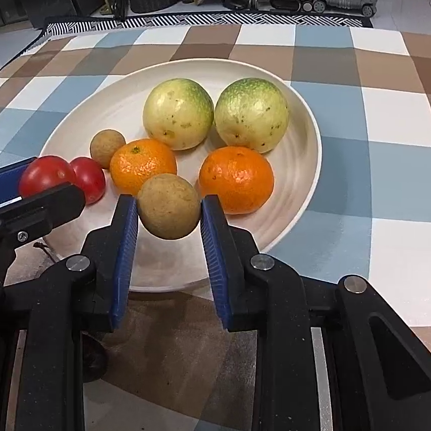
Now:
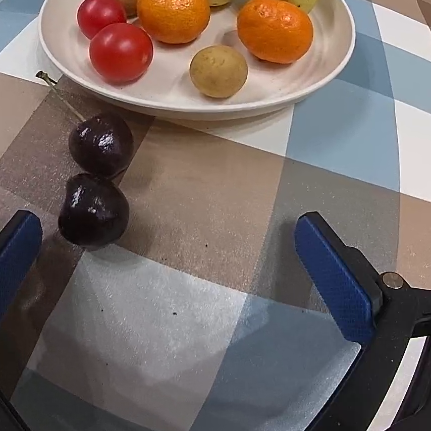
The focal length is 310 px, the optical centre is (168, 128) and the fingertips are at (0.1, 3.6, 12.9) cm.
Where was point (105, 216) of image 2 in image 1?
[94, 366]
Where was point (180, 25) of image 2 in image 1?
[147, 190]
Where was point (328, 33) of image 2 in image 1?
[300, 157]
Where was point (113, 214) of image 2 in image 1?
[100, 365]
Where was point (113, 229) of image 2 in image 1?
[101, 372]
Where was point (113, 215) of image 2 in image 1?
[101, 366]
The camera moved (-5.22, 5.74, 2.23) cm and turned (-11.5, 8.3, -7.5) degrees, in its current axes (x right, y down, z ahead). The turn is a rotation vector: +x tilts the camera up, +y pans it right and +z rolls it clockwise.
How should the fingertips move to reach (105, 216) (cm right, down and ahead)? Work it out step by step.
Same point in image 1: (94, 366)
Lens distortion: too large to triangulate
Depth by eye ≈ 11.7 cm
Right of the camera ≈ -2.5 cm
Down from the camera ≈ 3.5 cm
Offset = (right, down, depth) - fingertips = (-2.5, 3.5, 11.7) - (0.1, 3.6, 12.9) = (-2.6, -0.1, -1.2) cm
Would closing now pinch that exact spot? maybe
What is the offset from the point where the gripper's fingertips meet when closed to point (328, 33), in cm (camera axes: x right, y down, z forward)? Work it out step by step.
Same point in image 1: (300, 157)
Lens distortion: too large to triangulate
Depth by eye ≈ 19.2 cm
Right of the camera ≈ 11.4 cm
Down from the camera ≈ -6.8 cm
Offset = (right, down, depth) - fingertips = (11.4, -6.8, 19.2) - (0.1, 3.6, 12.9) = (11.3, -10.4, 6.3) cm
Would closing now pinch that exact spot? no
